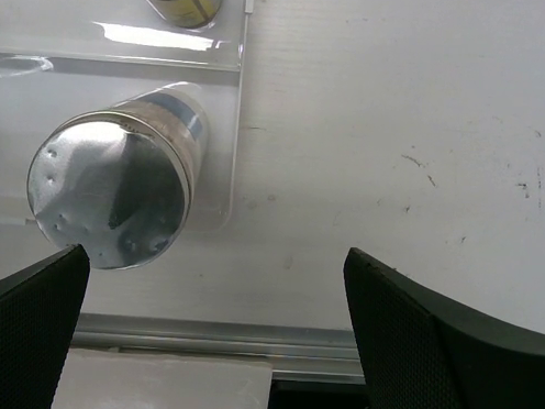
(1) left or right to line up w/ the tray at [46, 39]?
Solution: left
(2) Please estimate how far the tray lies ahead of the gripper tips along its pointing axis. In cm, please.
Solution: 17.7 centimeters
